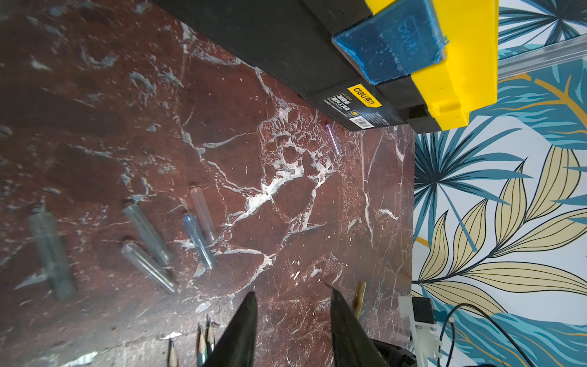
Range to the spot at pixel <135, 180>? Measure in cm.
14.8 centimeters
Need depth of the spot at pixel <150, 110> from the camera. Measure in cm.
15.4 centimeters
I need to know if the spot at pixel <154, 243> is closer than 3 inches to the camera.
No
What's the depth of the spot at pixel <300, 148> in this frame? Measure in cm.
26.9 centimeters
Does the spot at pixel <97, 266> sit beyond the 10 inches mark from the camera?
No
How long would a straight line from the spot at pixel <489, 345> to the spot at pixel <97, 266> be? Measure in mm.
816 millimeters
